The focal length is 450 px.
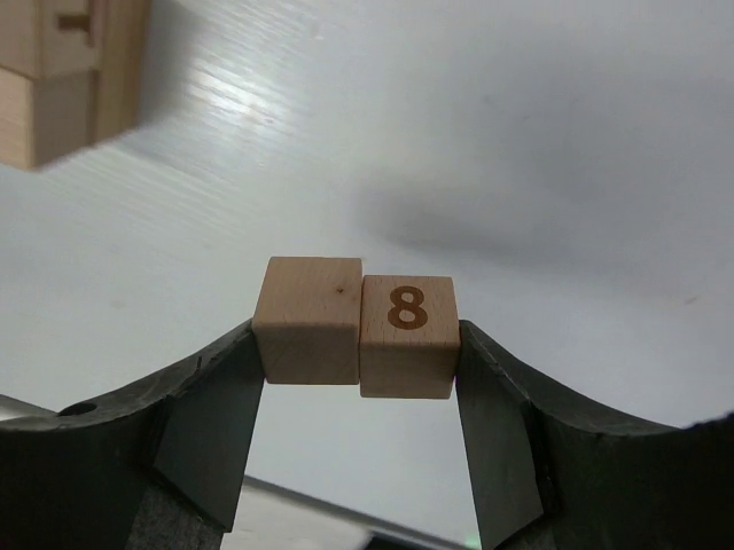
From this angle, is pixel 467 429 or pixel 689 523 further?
pixel 467 429

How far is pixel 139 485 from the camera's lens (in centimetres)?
7.0

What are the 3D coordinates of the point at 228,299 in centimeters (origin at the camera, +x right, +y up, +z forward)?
(-7.7, -1.4, 23.6)

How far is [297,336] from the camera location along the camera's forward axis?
131 millimetres

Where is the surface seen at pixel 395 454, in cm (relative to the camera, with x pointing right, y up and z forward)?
(1.2, -11.9, 29.5)

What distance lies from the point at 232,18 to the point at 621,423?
0.181m

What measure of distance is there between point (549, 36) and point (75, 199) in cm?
21.8

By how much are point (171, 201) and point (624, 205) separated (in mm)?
206

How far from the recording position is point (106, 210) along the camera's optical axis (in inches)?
8.35

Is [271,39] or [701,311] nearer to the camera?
[271,39]

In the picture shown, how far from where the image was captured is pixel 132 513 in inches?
2.76

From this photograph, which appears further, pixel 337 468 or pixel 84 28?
pixel 337 468

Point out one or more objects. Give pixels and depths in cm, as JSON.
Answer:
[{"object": "plain cube", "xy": [307, 320], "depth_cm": 12.9}]

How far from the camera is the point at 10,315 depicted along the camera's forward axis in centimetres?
24.9

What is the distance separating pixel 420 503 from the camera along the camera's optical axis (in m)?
0.322

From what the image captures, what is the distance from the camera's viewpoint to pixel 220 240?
0.715 ft

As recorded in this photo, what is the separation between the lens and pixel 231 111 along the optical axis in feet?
0.612

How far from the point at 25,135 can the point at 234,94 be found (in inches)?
2.95
